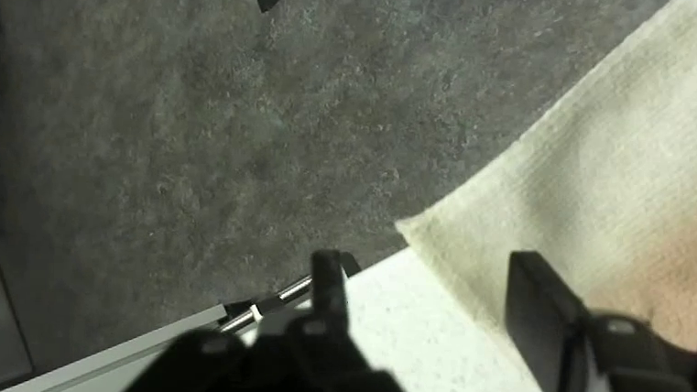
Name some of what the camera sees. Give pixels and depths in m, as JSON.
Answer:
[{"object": "floor", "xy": [167, 132], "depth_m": 2.167}]

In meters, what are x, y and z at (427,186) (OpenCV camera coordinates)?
(0.164, -0.020, 1.441)

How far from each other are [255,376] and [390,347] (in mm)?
200

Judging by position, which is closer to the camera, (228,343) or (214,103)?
(228,343)

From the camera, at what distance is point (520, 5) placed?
1.216 metres

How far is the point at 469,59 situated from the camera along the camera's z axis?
1307mm

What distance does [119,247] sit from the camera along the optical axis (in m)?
2.662

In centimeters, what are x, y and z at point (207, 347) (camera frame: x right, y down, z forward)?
(-2.5, 2.7, 11.7)

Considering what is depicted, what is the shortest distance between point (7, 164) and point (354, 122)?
274.5cm

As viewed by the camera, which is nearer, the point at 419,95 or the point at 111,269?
the point at 419,95

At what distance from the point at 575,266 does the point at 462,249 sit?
44 mm

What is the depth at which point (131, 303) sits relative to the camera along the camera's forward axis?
8.823 ft

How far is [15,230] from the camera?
12.168ft

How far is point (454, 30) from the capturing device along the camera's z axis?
51.72 inches

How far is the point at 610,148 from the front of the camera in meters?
0.213

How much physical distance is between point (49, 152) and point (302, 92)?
1871 millimetres

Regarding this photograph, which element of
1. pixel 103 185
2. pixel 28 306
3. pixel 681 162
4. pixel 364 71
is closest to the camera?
pixel 681 162

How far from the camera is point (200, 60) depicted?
1.932 meters
